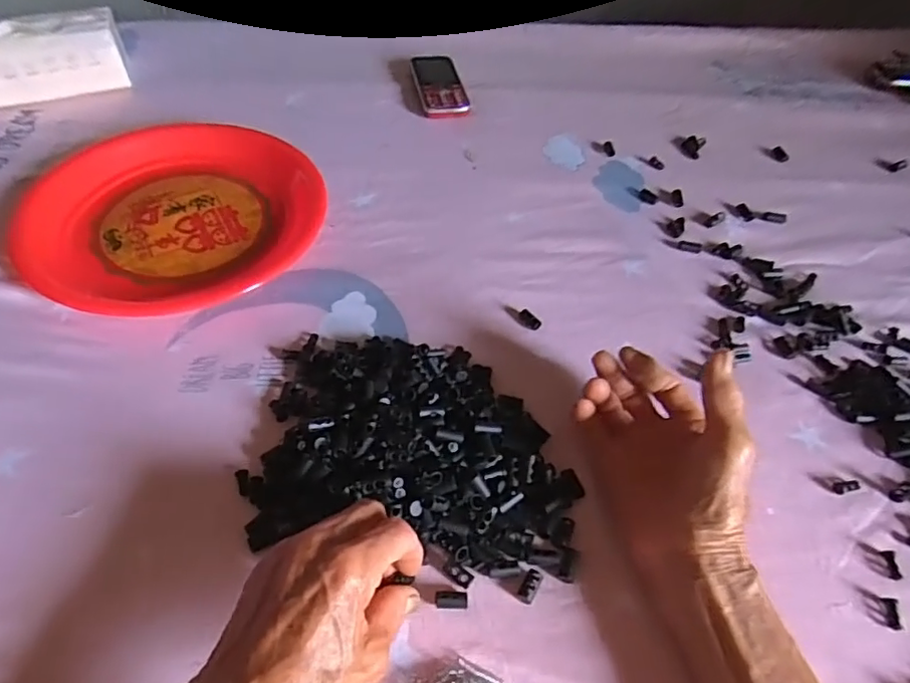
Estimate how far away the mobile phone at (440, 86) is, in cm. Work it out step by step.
Edges: (430, 56), (448, 116)
Physical size across the line of sight ≈ 7.4 cm
Size in pixels = √((448 − 430)² + (116 − 56)²) = 63 px
Focal length ≈ 590 px
Distance from the camera = focal length × physical size ÷ size in pixels = 590 × 7.4 ÷ 63 = 69.3 cm
